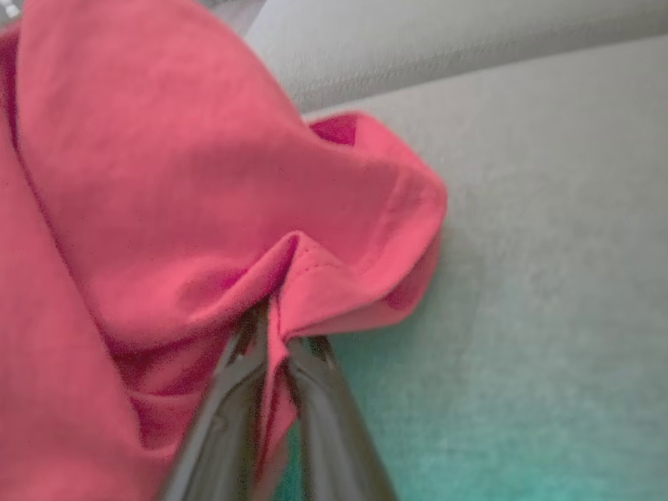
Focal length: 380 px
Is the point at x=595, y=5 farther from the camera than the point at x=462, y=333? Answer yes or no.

Yes

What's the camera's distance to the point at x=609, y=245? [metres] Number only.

0.127

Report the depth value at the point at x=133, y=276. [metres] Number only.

0.097

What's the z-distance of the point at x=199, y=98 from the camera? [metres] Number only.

0.110

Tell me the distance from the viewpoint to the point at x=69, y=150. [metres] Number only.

0.095

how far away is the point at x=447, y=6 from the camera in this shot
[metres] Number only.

0.420

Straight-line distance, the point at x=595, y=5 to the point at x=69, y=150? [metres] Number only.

0.456

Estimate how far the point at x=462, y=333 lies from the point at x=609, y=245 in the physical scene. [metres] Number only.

0.054

